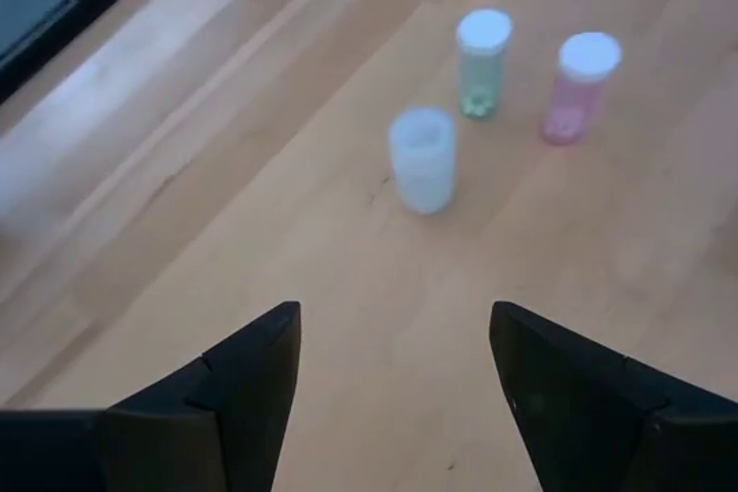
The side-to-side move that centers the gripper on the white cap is 57 mm to the right.
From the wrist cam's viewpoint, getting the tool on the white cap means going up.
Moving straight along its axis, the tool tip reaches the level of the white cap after 156 mm.
